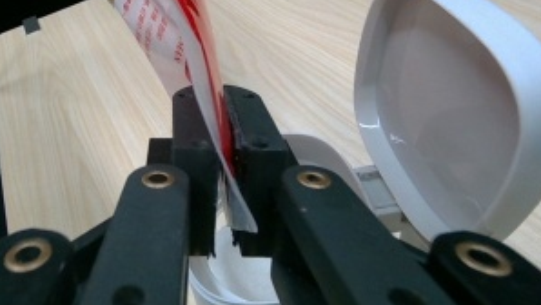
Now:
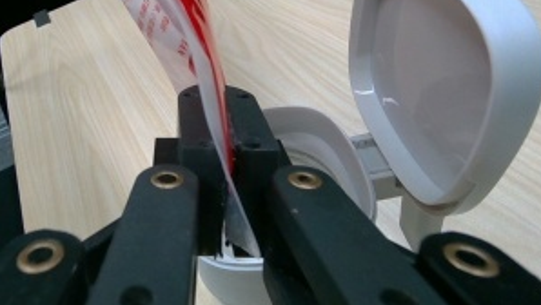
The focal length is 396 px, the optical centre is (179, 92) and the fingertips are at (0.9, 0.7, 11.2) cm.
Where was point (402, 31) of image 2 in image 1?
[411, 65]
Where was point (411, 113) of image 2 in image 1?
[418, 146]
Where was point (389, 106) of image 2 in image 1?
[394, 138]
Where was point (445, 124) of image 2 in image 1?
[456, 162]
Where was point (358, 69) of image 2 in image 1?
[363, 99]
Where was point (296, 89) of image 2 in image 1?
[290, 108]
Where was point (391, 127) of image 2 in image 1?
[396, 160]
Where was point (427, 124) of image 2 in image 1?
[434, 157]
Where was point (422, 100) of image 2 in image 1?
[429, 132]
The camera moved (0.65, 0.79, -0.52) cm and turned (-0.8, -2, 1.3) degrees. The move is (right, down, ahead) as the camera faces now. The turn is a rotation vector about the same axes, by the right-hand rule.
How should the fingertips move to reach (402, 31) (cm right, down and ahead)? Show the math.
Match in image 1: (411, 65)
Lens distortion: small
With the camera's turn undone = (411, 65) rotated by (0.8, 2, -1.3) degrees = (429, 53)
Shift in x = 429 - 402 = 27 px
Pixels from centre = 429 - 179 = 250 px
Depth = (focal length * move right - pixels from centre * move ahead) / shift = (396 * 0.65 - 250 * (-0.52)) / 27 = (257.4 - (-130)) / 27 = 387.4 / 27 = 14.3 cm
Right of the camera = (x - centre x) * depth / focal length = (402 - 179) * 14.3 / 396 = 8.1 cm
Down from the camera = (y - centre y) * depth / focal length = (31 - 92) * 14.3 / 396 = -2.2 cm
Offset = (right, down, depth) - fingertips = (8.1, -2.2, 14.3) - (0.9, 0.7, 11.2) = (7.2, -2.9, 3.1) cm
Between the fingers? no
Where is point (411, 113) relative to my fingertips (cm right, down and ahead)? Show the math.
Match in image 1: (418, 146)
Lens distortion: small
With the camera's turn undone = (418, 146) rotated by (0.8, 2, -1.3) degrees = (438, 136)
Shift in x = 438 - 411 = 27 px
Pixels from centre = 438 - 179 = 259 px
Depth = (focal length * move right - pixels from centre * move ahead) / shift = (396 * 0.65 - 259 * (-0.52)) / 27 = (257.4 - (-134.68)) / 27 = 392.08 / 27 = 14.5 cm
Right of the camera = (x - centre x) * depth / focal length = (411 - 179) * 14.5 / 396 = 8.5 cm
Down from the camera = (y - centre y) * depth / focal length = (113 - 92) * 14.5 / 396 = 0.8 cm
Offset = (right, down, depth) - fingertips = (8.5, 0.8, 14.5) - (0.9, 0.7, 11.2) = (7.6, 0.1, 3.3) cm
Between the fingers? no
